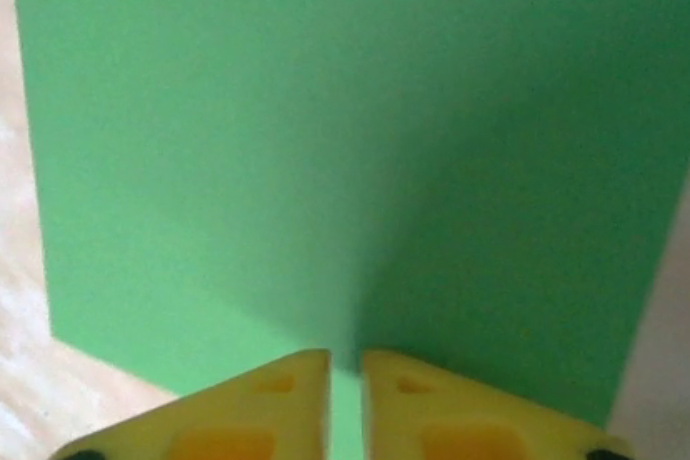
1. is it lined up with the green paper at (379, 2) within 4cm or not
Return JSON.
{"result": false}
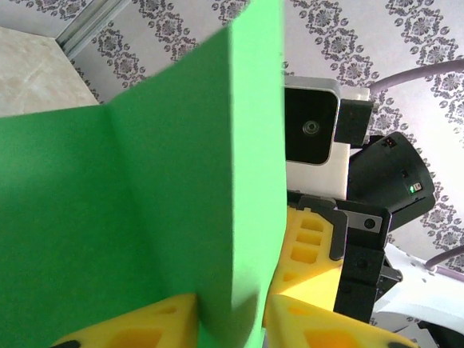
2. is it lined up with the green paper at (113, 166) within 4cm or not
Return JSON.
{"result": false}
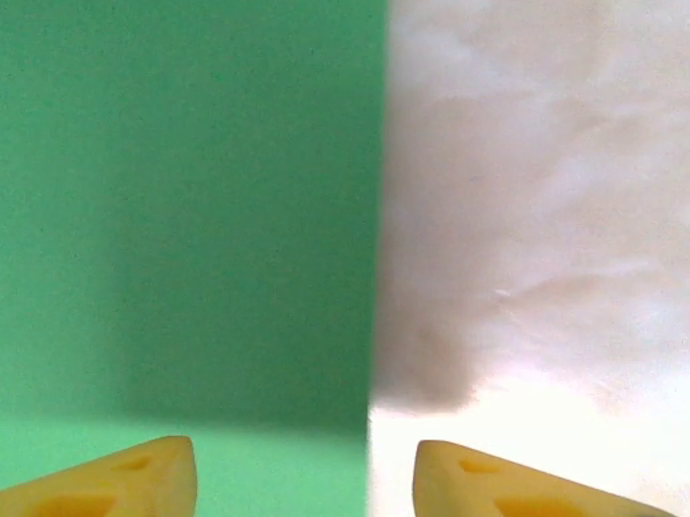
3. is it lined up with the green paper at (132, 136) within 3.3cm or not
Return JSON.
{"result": false}
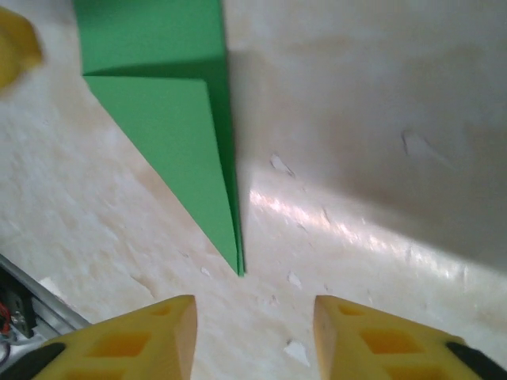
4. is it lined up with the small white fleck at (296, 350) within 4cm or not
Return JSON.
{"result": false}
